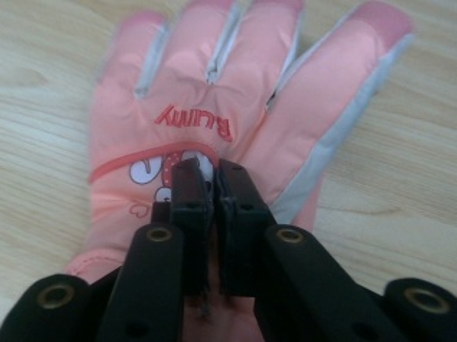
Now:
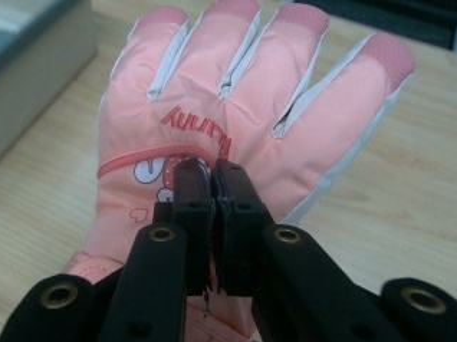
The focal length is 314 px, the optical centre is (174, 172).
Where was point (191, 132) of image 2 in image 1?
moved
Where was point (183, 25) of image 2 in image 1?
moved
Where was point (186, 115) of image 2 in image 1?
moved
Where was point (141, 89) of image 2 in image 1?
moved
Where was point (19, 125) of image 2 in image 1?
out of view
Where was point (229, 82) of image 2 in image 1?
moved
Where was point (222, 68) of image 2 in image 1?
moved
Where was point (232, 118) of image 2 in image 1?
moved
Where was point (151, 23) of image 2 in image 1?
moved
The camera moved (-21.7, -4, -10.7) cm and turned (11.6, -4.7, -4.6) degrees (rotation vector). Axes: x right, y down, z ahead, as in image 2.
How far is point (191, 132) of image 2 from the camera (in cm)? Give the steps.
Same point in image 1: it moved, so can't triangulate
Depth by eye: about 11.7 cm
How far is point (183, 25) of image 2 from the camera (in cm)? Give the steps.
Same point in image 1: it moved, so can't triangulate
Depth by eye: about 15.0 cm
